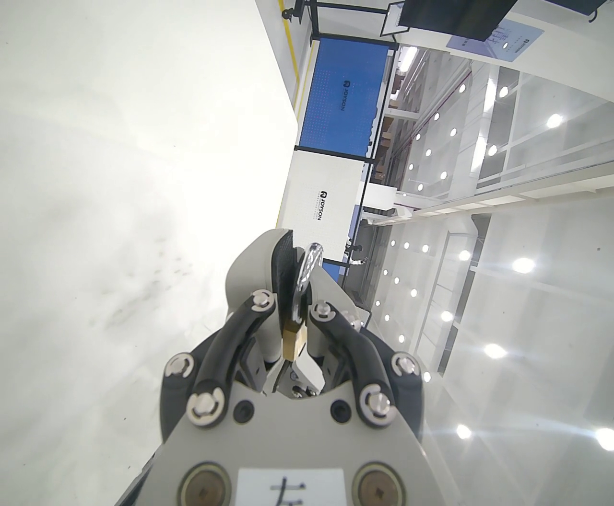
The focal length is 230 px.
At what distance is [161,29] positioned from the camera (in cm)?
14.4

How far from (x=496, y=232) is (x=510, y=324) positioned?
1.71m

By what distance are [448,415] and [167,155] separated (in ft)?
21.05

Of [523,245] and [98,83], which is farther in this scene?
[523,245]

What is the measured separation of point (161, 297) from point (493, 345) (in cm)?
549.3

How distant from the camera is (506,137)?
12.905 feet

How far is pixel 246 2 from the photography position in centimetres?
22.6

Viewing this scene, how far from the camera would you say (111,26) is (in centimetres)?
11.2

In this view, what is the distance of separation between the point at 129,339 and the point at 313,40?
3.95 metres

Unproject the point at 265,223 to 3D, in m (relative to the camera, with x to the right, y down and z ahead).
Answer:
(-0.074, -0.071, 0.548)

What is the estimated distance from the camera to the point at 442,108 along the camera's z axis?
17.519 feet

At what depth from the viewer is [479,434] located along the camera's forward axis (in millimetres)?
3849

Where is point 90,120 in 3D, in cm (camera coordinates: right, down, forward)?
(-11.6, -7.5, 12.0)

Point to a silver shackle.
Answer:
(308, 269)

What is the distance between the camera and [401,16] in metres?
1.81

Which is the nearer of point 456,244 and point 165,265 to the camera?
point 165,265

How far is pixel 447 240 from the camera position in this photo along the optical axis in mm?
5164
